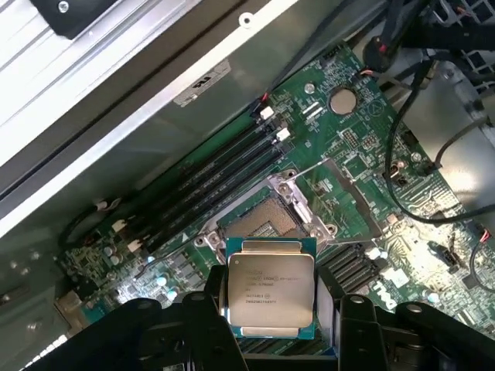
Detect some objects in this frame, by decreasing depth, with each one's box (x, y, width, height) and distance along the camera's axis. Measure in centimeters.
- black RAM slot: [137, 141, 137, 98], 25.8 cm
- black RAM slot: [129, 129, 138, 101], 25.0 cm
- green motherboard: [58, 46, 437, 289], 25.0 cm
- black cable: [469, 241, 26, 53], 23.1 cm
- black cable: [58, 205, 40, 45], 21.4 cm
- black cable: [380, 0, 25, 47], 19.2 cm
- black cable: [434, 118, 54, 50], 18.4 cm
- metal CPU socket: [227, 240, 88, 97], 13.6 cm

